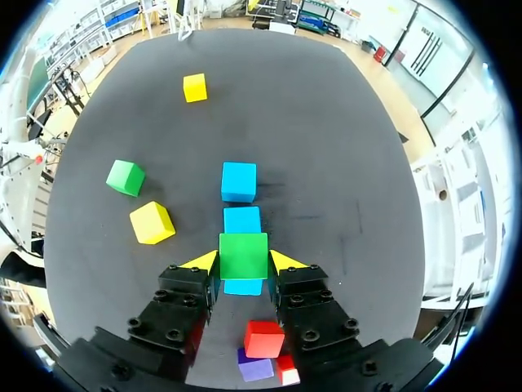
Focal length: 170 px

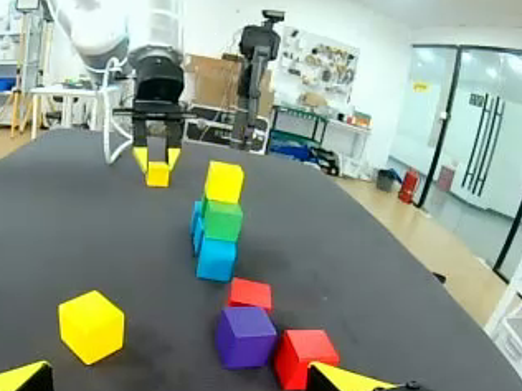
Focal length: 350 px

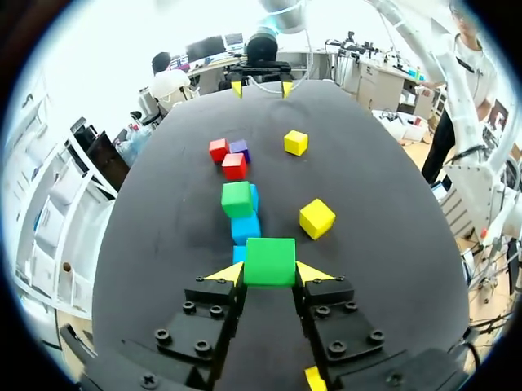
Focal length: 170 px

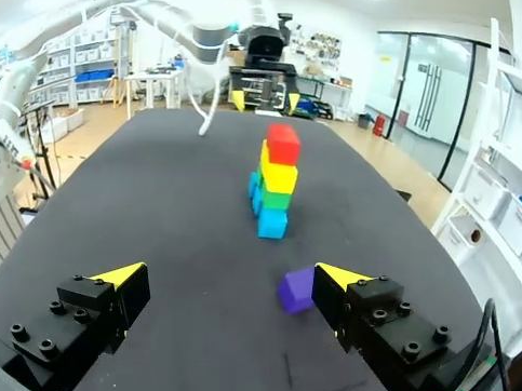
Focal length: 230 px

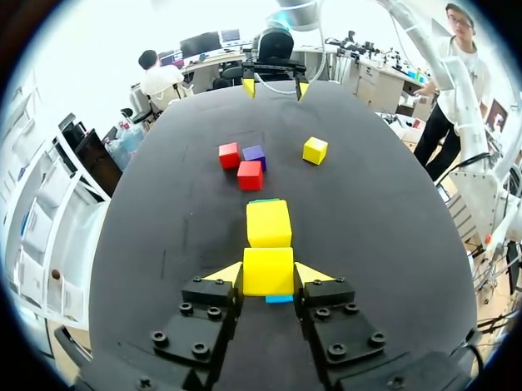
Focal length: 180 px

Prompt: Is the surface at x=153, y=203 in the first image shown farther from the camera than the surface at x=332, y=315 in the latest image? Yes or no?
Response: yes

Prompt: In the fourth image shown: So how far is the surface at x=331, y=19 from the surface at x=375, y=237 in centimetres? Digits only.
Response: 512.5

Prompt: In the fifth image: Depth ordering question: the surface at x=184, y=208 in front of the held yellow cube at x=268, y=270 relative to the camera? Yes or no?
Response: no

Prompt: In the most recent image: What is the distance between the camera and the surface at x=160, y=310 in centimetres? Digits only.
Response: 15.6

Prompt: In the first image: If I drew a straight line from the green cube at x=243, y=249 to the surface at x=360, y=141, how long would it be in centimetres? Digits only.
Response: 24.2

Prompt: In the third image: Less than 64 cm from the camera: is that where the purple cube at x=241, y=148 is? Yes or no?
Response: yes

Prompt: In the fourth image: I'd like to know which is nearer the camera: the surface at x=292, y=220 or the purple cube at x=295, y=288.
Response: purple cube at x=295, y=288

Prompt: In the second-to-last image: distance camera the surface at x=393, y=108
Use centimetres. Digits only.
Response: 388.5

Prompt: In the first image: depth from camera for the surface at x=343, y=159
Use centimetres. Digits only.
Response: 20.7

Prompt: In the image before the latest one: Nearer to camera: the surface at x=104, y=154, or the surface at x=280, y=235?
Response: surface at x=280, y=235

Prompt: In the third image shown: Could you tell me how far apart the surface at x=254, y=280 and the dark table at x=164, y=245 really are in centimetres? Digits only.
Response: 19.5

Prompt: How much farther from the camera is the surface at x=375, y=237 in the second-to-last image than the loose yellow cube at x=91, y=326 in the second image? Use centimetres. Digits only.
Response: 14.7

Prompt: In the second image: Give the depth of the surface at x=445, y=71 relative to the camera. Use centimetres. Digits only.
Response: 420.9

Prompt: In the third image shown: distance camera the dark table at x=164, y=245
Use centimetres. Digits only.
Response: 21.7

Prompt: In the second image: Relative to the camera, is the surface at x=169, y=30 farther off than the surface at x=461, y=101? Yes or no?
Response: no

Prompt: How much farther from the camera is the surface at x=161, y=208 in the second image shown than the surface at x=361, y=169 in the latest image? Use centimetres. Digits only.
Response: 16.2

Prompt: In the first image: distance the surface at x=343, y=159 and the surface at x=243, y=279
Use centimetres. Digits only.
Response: 19.7

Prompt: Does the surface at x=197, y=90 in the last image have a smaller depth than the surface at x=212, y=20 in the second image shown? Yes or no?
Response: yes

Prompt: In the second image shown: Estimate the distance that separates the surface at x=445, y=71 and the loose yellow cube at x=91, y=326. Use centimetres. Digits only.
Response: 521.9

